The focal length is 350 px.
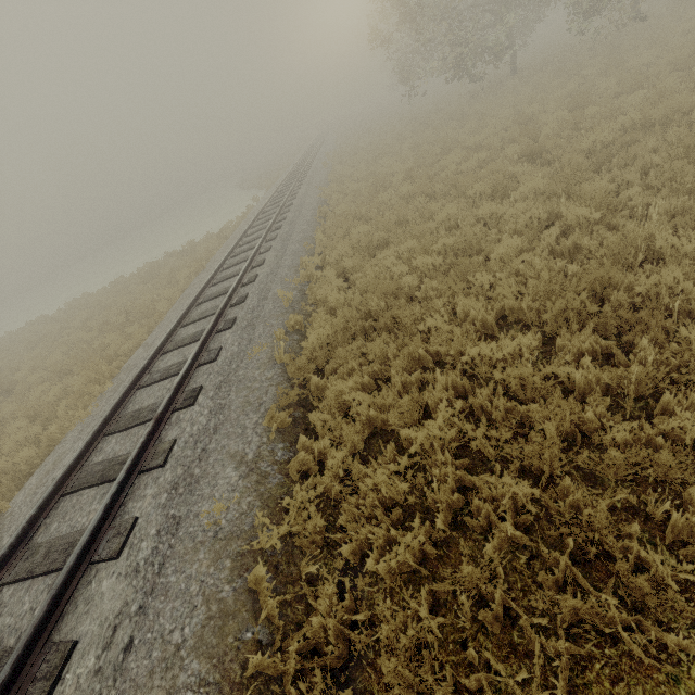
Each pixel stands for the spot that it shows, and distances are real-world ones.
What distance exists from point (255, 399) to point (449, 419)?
3.11 meters

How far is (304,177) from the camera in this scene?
22.8 meters

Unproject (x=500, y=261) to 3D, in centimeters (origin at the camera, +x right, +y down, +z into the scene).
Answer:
(275, -156, 627)

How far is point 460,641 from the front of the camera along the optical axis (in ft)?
9.20

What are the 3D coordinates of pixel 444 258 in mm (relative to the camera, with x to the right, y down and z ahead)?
(1993, -1815, 7125)

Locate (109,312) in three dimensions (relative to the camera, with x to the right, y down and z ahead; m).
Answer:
(-10.61, -1.57, 15.47)

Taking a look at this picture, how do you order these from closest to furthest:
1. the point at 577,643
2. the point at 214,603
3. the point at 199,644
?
1. the point at 577,643
2. the point at 199,644
3. the point at 214,603

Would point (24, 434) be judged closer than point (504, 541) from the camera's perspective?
No

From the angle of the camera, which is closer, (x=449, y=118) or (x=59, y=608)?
(x=59, y=608)

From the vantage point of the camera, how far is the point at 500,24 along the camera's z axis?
17.1m

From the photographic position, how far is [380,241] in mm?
9578

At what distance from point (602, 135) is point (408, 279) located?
19.8 feet

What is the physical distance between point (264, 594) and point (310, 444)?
178 cm

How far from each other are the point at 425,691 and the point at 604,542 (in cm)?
183

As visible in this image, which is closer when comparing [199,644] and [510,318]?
[199,644]

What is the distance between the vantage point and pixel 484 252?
6.88 metres

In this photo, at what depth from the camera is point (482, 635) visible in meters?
2.78

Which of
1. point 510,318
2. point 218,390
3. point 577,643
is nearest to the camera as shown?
point 577,643

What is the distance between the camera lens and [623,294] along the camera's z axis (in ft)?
15.0
